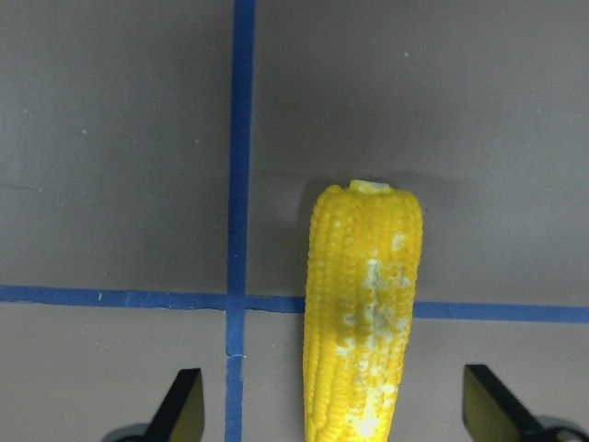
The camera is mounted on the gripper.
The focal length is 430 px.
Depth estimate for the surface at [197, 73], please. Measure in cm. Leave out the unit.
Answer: 20.8
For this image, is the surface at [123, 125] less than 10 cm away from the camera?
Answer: No.
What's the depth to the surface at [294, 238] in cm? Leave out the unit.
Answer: 22.7
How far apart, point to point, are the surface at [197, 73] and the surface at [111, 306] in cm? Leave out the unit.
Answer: 13.2
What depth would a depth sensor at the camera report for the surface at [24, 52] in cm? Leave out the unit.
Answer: 20.5
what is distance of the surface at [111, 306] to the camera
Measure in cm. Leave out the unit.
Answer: 23.4
